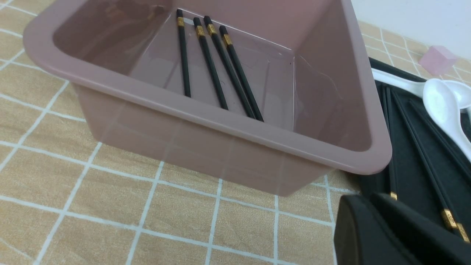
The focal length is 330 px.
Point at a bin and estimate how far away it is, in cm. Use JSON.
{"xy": [220, 123], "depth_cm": 18.3}
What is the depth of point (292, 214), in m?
0.27
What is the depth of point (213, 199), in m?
0.25
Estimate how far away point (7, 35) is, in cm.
29.8
